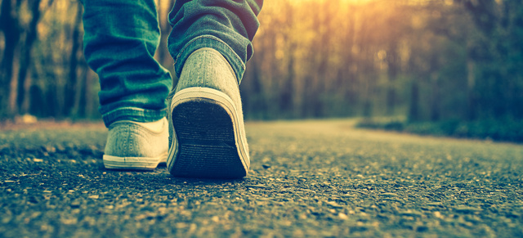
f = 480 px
Please compute the straight-line distance between the spot at 131,156 and the white rubber sole at 207,162. In inches, please.
Answer: 6.5 inches.
Camera-to-gray sneaker at 207,120 range, in inches?
Answer: 24.1 inches.
Distance of the black rubber outsole at 205,141 from camera < 30 inches? Yes or no?
Answer: Yes.
how about the denim cuff at 212,45, is it farther than 20 inches from the camera
Yes or no?
Answer: Yes.
What distance is the spot at 131,156 from the camera at, in inches?
Answer: 29.8 inches.
